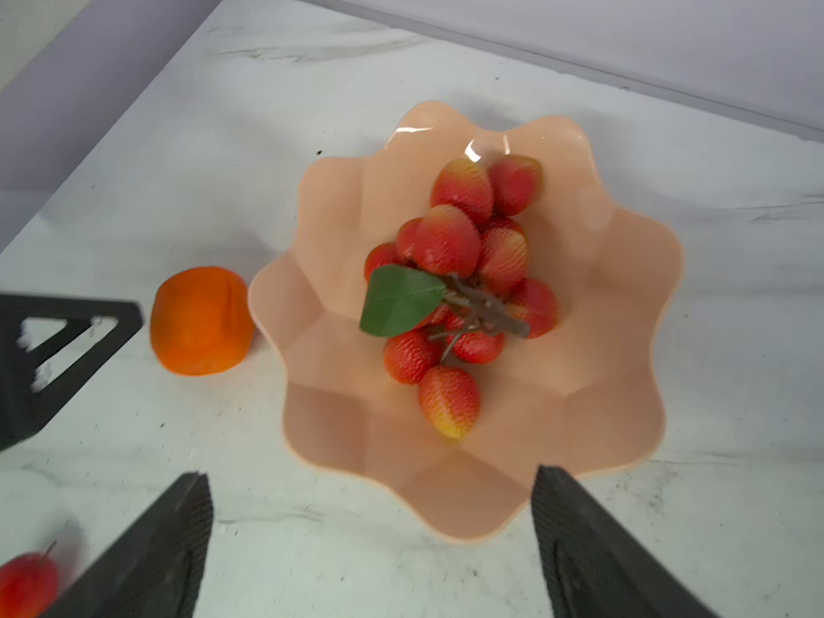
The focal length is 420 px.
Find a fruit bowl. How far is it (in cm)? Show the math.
Pixel: (570, 394)
Opposite edges: (285, 403), (656, 222)
Size in pixels = √((656 - 285)² + (403 - 222)²) = 413 px
True size ≈ 23.6 cm
Depth = focal length · true size / size in pixels = 420 · 23.6 / 413 = 24.0 cm
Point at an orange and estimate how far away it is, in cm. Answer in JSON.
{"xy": [201, 324], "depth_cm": 28.8}
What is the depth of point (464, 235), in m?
0.224
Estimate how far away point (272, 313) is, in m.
0.282
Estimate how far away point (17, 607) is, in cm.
27.0
